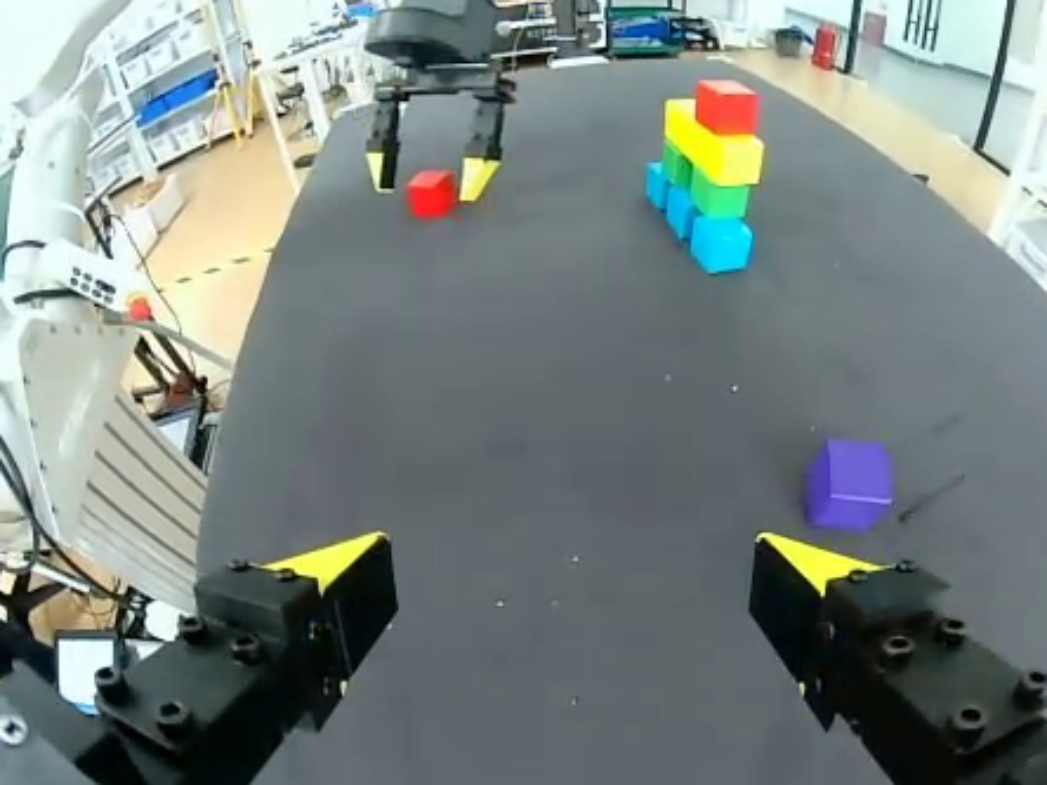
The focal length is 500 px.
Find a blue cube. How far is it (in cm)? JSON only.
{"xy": [720, 241], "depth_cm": 31.6}
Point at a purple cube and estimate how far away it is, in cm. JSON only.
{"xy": [850, 477], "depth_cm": 18.6}
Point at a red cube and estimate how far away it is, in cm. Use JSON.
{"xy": [725, 102], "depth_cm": 26.8}
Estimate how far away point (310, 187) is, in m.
0.471
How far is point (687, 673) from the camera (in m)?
0.166
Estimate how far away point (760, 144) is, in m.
0.282
